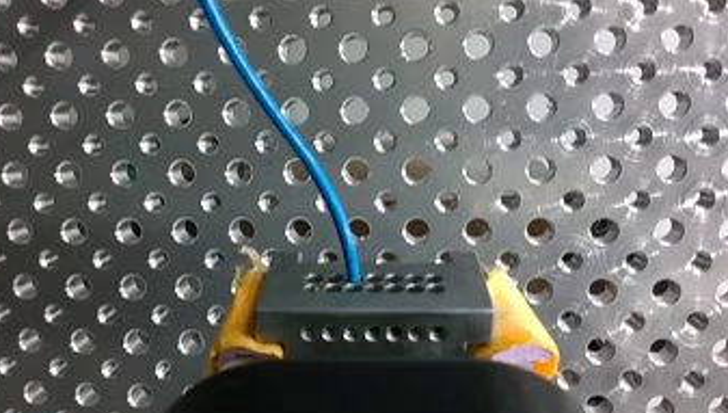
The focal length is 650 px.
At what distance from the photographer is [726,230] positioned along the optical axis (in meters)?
0.209

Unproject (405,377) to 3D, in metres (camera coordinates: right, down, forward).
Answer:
(0.005, 0.022, 0.084)

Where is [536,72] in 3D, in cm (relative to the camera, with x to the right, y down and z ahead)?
(5.5, -4.3, 20.7)

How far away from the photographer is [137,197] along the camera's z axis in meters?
0.226

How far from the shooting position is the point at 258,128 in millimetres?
218

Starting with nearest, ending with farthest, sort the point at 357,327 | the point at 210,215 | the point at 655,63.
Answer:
the point at 357,327 < the point at 655,63 < the point at 210,215

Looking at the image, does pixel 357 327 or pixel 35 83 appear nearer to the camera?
pixel 357 327

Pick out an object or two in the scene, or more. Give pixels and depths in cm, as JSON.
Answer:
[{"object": "black connector", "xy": [374, 318], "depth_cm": 11.2}]

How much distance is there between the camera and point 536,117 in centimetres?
21.1

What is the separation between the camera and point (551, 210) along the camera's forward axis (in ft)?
0.698

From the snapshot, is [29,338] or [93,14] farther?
[29,338]

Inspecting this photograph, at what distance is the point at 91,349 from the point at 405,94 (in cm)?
14.5

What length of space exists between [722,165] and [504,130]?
6.9 centimetres

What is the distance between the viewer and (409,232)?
222 mm

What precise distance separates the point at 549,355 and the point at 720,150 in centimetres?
12.9

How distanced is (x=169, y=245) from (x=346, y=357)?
0.428 feet

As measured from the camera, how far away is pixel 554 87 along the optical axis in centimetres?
20.7

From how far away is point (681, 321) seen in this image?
0.703 ft
